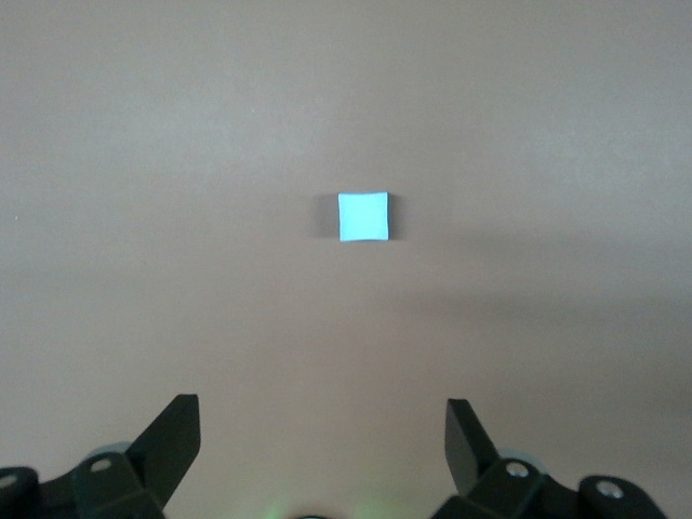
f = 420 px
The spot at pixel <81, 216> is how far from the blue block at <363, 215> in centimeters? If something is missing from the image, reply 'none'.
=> 42
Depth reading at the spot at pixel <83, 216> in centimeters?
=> 61
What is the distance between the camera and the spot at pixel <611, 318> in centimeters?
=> 60
